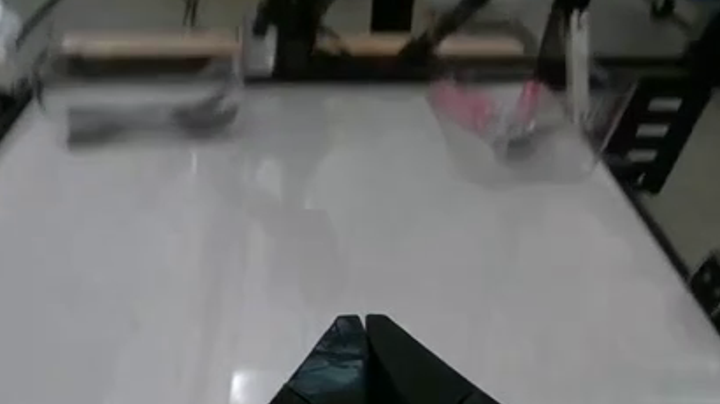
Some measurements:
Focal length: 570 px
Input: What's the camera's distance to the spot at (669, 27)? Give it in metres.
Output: approx. 3.345 m
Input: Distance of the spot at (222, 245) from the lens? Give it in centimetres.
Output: approx. 54.2 cm
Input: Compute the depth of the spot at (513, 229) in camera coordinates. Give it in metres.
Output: approx. 0.585 m
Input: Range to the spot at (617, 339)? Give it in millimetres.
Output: approx. 479 mm
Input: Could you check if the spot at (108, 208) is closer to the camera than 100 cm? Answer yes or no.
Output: yes
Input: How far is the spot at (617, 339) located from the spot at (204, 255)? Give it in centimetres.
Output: approx. 36.7 cm
